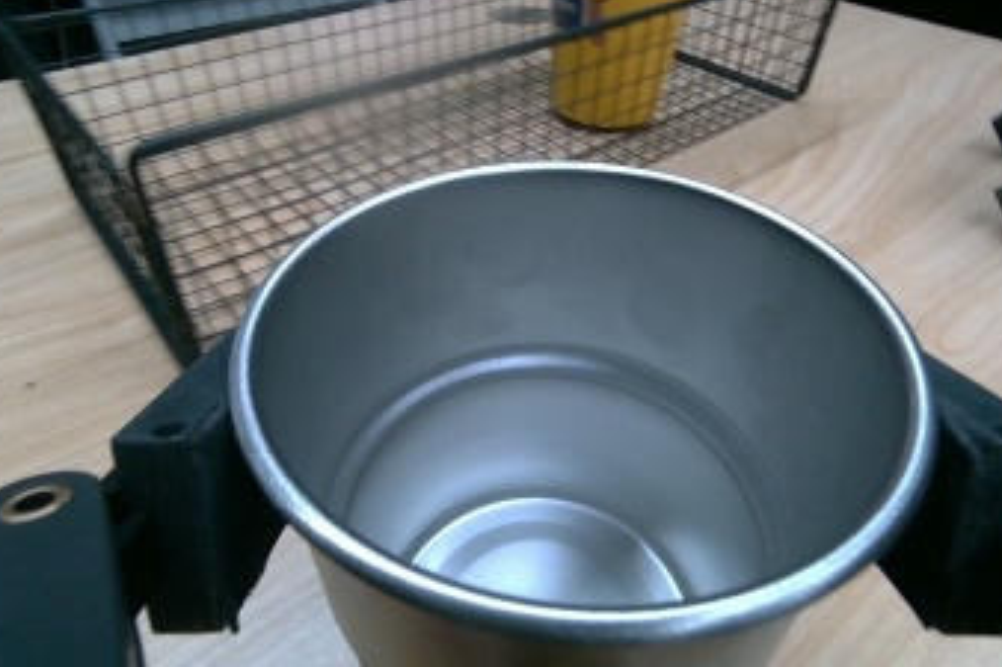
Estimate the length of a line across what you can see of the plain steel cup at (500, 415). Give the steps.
Real span ≈ 6.6 cm
Edge pixels: (235, 415), (932, 415)
Span in the image = 932 − 235 = 697 px
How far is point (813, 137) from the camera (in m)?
0.350
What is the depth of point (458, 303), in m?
0.103
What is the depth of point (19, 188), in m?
0.294
